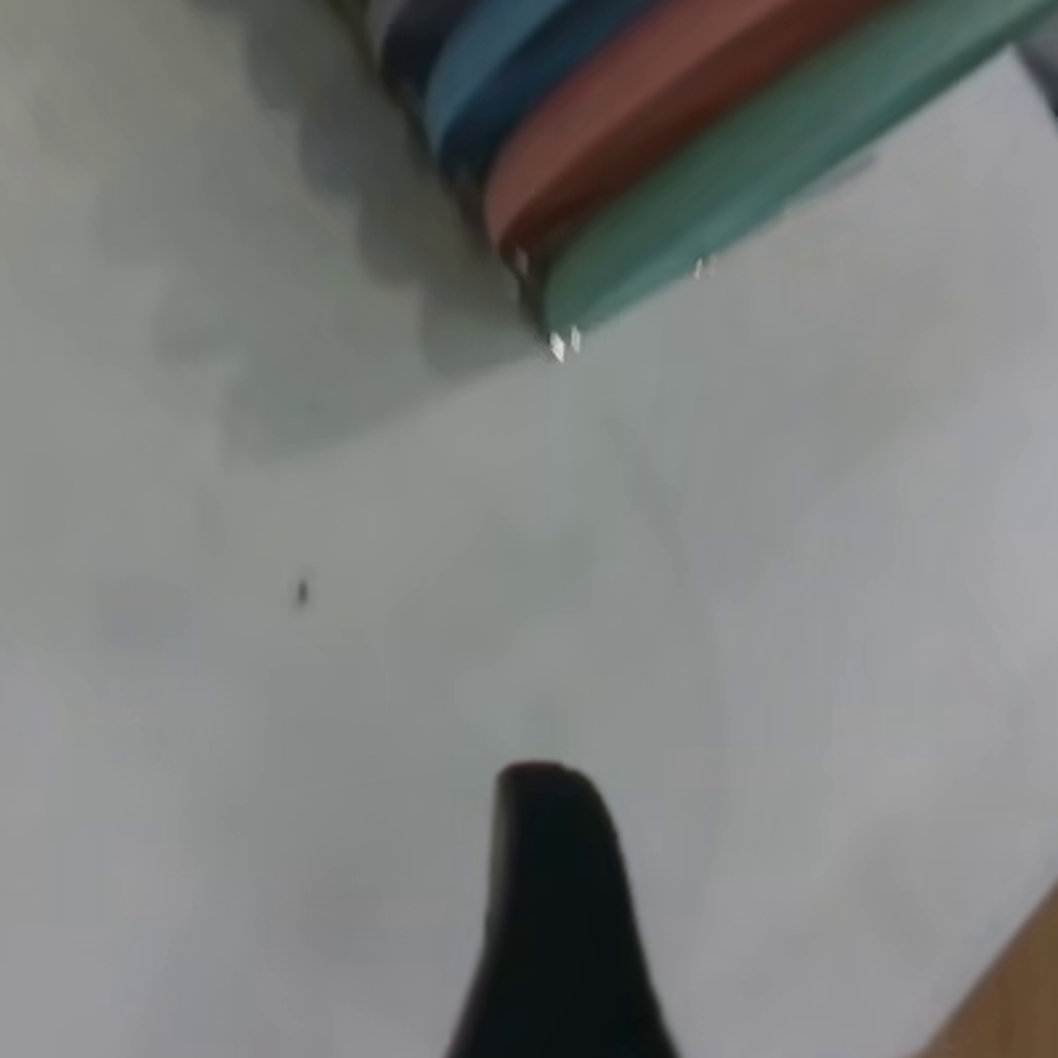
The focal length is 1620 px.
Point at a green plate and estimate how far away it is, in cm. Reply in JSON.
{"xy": [814, 118], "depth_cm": 45.6}
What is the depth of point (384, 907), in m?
0.50
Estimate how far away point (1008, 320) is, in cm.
74.2
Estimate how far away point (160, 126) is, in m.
0.55
